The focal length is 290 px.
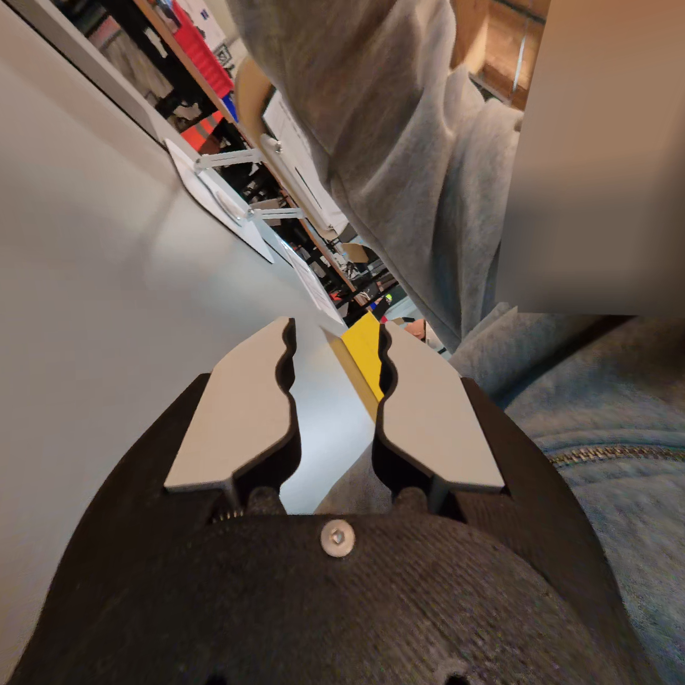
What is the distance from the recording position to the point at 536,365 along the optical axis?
20.0cm

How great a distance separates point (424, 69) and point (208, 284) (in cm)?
25.7

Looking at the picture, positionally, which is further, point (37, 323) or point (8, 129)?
point (8, 129)

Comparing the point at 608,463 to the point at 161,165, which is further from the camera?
the point at 161,165

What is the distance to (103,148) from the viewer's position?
0.281 m

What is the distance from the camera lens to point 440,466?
0.065m

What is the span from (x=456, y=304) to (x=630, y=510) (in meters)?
0.183

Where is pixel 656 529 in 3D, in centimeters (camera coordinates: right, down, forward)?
(13.4, 8.0, 12.3)

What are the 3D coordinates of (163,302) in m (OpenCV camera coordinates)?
(-0.138, -0.031, 0.221)

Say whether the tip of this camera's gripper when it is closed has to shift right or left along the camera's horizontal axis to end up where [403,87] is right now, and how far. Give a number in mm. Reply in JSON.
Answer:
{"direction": "right", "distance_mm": 44}

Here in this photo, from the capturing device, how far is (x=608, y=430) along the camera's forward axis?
154 mm

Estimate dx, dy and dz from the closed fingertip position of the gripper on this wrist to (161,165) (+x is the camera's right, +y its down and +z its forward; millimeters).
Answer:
(-246, -234, 249)

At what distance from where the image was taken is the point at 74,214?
7.67 inches

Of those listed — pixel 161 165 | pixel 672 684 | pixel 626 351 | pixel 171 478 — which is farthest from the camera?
pixel 161 165

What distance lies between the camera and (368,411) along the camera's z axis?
563 millimetres

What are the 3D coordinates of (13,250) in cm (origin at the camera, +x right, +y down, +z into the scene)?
(-16.5, -4.6, 14.4)

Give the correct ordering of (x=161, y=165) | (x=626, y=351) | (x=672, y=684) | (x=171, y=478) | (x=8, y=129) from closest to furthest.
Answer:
(x=171, y=478), (x=672, y=684), (x=626, y=351), (x=8, y=129), (x=161, y=165)

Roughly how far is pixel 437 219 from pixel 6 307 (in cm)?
27.7

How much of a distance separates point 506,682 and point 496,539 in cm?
1.9

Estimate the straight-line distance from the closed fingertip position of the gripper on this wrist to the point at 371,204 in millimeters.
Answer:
158

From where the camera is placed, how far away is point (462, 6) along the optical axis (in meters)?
2.869

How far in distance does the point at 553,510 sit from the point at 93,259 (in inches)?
10.08

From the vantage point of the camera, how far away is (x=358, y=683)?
0.036 meters

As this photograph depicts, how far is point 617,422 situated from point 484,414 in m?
0.137

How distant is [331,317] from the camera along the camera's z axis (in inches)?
32.93

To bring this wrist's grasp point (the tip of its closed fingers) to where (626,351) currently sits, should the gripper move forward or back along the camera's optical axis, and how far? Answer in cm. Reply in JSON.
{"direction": "forward", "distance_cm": 2.2}

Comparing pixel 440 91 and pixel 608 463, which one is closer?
pixel 608 463
